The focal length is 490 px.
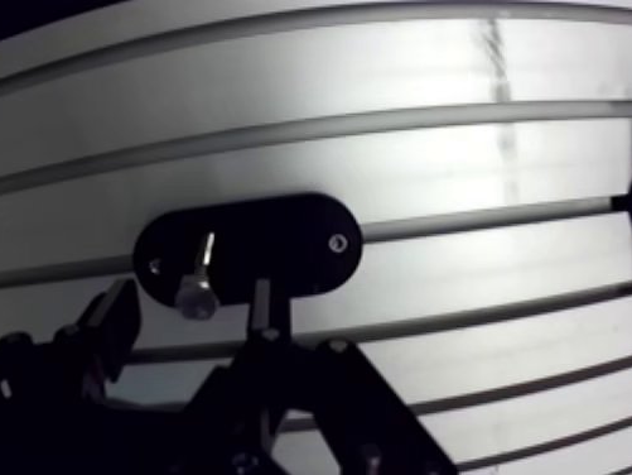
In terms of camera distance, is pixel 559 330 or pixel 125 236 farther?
pixel 559 330

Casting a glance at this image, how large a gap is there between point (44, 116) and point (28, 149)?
0.019 m

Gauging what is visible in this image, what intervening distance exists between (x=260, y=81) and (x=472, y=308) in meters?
0.152

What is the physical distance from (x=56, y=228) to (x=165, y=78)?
0.299ft

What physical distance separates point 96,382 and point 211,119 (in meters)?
0.126

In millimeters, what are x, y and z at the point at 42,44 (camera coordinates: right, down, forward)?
(-129, -94, 192)

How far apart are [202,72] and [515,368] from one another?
0.218 meters

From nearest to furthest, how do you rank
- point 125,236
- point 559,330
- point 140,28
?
1. point 140,28
2. point 125,236
3. point 559,330

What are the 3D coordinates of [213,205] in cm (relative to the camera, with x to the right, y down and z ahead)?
(-4.6, -1.5, 21.4)

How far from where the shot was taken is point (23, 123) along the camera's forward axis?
7.88 inches

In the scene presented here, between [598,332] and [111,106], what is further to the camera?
[598,332]

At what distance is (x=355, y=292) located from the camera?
0.745 feet

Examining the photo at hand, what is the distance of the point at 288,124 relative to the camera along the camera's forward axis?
213mm

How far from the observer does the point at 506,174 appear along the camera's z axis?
0.216m

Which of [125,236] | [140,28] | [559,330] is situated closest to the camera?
[140,28]

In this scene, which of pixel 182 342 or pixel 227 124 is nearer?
pixel 227 124

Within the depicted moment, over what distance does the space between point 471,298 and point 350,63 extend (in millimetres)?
125

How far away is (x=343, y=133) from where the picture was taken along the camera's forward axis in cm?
21.5

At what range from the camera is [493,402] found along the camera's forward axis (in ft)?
0.812

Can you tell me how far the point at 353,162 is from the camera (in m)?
0.213

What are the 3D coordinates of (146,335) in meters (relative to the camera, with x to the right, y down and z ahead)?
(-0.084, 0.049, 0.228)

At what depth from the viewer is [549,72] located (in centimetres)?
20.5

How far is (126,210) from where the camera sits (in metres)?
0.213
